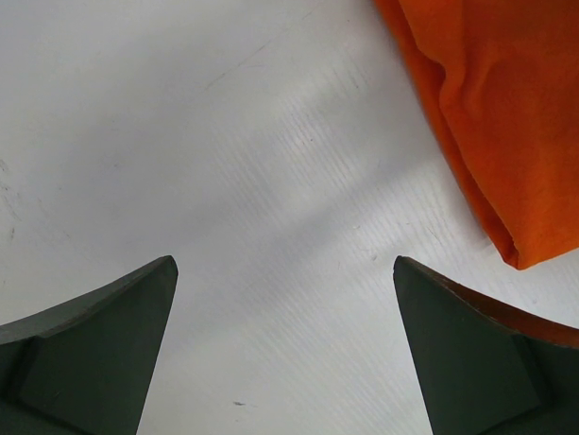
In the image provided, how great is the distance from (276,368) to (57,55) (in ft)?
0.738

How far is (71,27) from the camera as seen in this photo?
193mm

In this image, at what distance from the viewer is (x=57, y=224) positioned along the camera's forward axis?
21.5 centimetres

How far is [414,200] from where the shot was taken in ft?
0.741

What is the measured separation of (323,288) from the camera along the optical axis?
235 millimetres

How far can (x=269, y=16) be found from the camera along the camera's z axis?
0.198m

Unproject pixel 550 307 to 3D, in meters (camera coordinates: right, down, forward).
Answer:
(0.178, 0.062, 0.251)

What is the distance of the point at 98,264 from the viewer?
22.2cm

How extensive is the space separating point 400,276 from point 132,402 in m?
0.103

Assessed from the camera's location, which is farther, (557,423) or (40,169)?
(40,169)

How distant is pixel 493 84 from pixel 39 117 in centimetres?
24.2

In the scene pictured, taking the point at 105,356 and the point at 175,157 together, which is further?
the point at 175,157

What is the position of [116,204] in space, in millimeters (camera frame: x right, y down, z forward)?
(-101, -7, 215)

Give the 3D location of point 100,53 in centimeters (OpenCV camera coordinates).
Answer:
(-10.1, -8.7, 19.6)

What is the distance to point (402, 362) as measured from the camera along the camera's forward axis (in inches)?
9.91

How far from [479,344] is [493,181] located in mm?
145

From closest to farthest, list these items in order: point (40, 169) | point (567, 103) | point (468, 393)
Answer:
point (468, 393) → point (567, 103) → point (40, 169)

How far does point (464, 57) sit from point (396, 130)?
5.0 cm

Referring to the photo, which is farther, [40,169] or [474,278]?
[474,278]

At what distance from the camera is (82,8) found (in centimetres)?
19.1

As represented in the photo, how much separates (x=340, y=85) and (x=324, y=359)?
17.3 centimetres

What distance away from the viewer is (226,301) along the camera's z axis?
9.16 inches

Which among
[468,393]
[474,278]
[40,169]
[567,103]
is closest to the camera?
[468,393]
